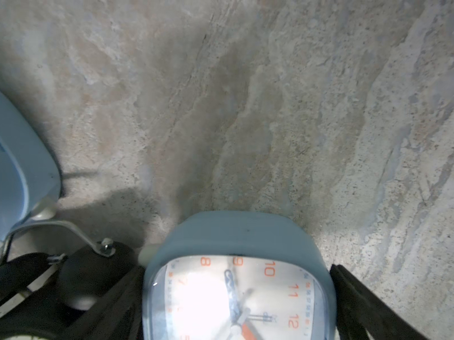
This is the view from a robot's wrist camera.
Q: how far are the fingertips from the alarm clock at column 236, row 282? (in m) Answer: Something like 0.015 meters.
